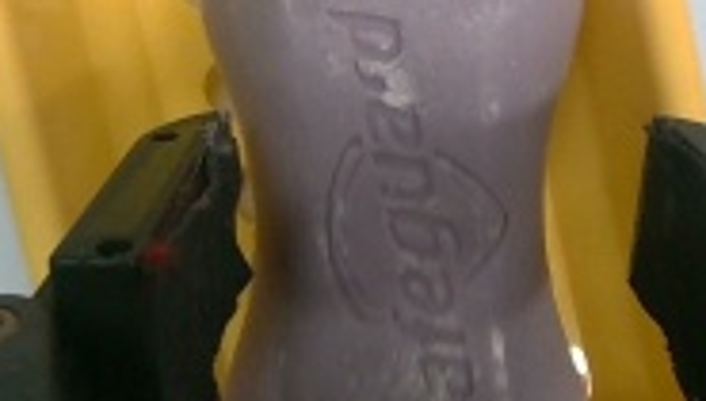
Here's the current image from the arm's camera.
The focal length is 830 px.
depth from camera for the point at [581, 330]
14.1cm

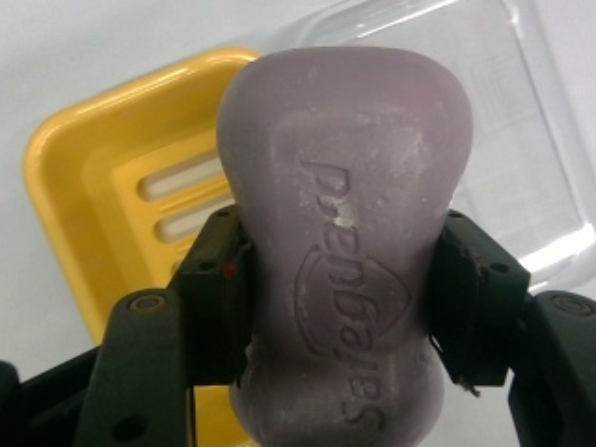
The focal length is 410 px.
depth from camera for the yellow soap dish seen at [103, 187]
14.8cm

